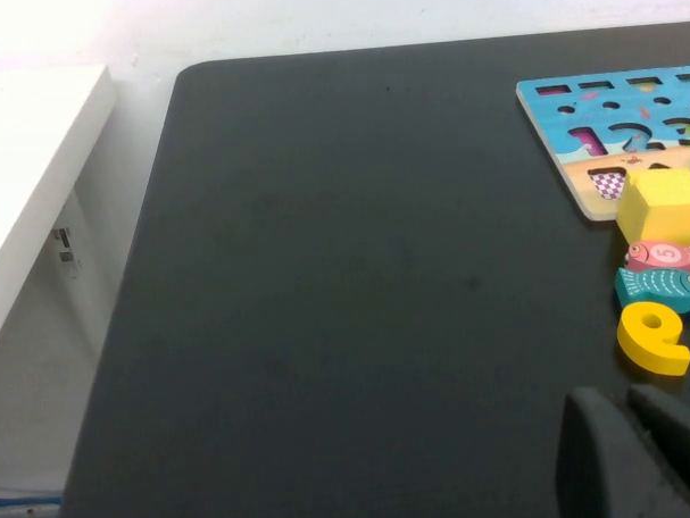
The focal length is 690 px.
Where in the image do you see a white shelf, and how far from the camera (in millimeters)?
(31,165), 485 millimeters

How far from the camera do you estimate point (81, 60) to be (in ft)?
2.039

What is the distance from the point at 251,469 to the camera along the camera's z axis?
292 mm

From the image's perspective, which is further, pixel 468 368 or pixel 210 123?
pixel 210 123

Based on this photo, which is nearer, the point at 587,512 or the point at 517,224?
the point at 587,512

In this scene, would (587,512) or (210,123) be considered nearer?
(587,512)

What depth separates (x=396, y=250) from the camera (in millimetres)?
404

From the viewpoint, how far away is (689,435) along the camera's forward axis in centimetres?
9.5

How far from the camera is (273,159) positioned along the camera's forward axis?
0.492 metres

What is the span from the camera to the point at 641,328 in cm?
33.2

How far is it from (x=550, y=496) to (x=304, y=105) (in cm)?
37.4

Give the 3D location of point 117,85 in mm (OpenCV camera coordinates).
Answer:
(-207, -158, 639)

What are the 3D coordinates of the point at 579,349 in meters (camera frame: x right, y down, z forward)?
(0.114, 0.044, 0.338)

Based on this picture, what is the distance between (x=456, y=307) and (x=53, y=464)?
2.238 feet

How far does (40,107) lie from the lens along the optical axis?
55.6 centimetres

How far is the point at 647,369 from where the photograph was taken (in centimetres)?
32.6

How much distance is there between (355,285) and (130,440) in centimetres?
14.1

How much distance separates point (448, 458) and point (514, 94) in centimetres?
34.9
